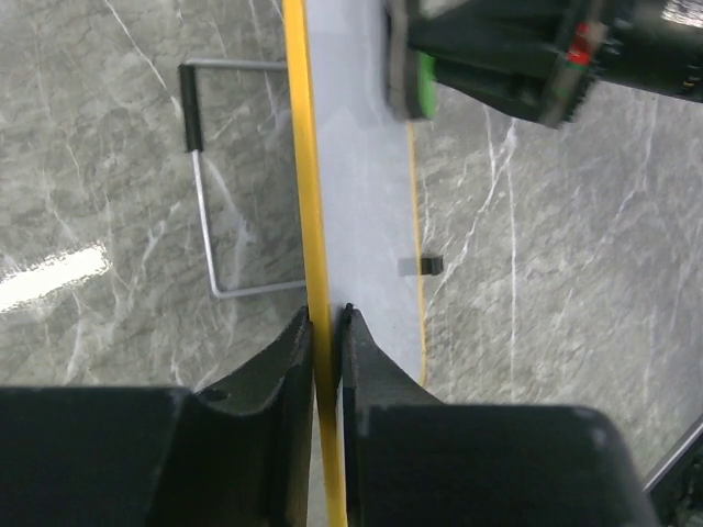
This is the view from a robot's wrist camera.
Tell me the distance from the viewpoint to pixel (341,59). (in mm) Roughly is fine.

162 millimetres.

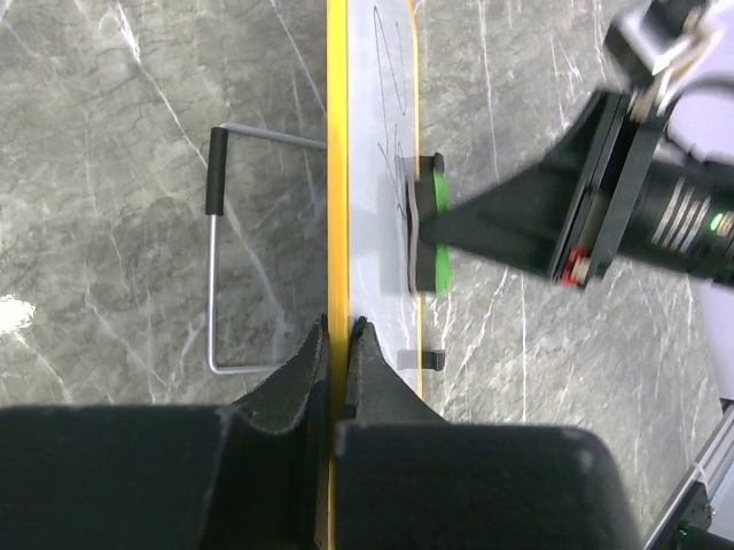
Tell me the distance from the viewpoint to pixel (147,383). (in mm) Roughly is fine.

248 millimetres.

